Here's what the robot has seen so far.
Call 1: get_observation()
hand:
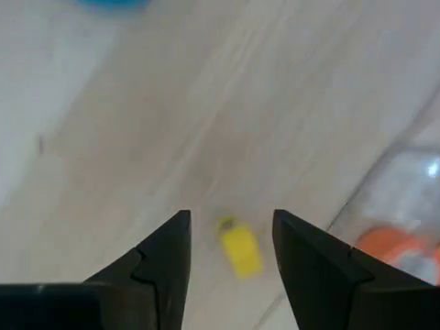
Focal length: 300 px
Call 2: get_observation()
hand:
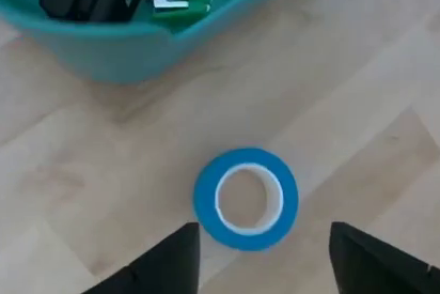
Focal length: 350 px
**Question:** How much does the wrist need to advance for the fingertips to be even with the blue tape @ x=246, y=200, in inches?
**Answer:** 4.5

